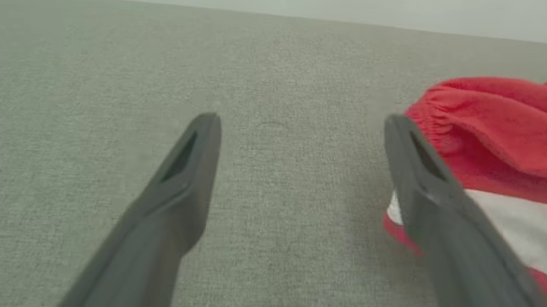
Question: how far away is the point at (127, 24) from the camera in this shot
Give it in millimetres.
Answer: 408 mm

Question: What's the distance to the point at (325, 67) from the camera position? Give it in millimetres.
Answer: 362 mm

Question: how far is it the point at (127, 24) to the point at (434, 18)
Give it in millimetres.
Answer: 508 mm

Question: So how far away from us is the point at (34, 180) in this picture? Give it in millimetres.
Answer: 240 mm

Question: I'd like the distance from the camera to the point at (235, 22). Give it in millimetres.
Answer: 439 mm

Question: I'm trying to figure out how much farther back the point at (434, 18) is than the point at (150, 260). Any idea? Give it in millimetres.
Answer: 597 mm

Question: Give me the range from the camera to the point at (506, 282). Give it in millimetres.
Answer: 62 mm

